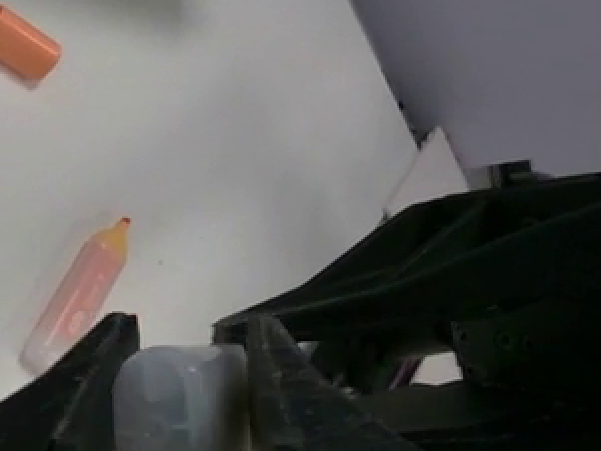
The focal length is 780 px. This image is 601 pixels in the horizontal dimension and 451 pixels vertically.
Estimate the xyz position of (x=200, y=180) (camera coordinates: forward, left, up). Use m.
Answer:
(0.498, 0.065, 0.029)

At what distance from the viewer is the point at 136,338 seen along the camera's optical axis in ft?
0.47

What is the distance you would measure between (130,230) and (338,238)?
9.01 inches

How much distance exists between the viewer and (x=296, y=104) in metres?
0.62

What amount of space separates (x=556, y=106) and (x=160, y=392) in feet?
2.44

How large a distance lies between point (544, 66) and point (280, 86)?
0.993 feet

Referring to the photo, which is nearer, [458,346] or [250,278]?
[458,346]

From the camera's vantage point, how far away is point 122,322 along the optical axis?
0.14m

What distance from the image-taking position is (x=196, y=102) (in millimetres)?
513

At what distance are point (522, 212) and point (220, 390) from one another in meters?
0.11

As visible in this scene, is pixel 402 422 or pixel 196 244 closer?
pixel 402 422

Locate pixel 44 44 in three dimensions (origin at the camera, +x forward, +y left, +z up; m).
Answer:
(0.385, 0.129, 0.091)

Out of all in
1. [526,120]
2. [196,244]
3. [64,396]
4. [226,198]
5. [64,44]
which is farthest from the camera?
[526,120]

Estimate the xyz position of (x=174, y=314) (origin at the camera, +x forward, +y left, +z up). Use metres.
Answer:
(0.448, 0.073, -0.052)

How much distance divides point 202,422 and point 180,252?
1.177 ft

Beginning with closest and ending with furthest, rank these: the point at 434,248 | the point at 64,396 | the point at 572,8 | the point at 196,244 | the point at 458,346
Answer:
the point at 64,396, the point at 434,248, the point at 458,346, the point at 196,244, the point at 572,8

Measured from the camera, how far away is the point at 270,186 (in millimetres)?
563

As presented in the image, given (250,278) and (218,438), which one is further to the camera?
(250,278)

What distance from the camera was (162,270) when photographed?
17.60 inches

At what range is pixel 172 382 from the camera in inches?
4.33

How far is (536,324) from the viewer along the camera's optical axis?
20.6 cm

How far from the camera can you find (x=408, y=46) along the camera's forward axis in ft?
2.66

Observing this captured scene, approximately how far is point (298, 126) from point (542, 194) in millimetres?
430
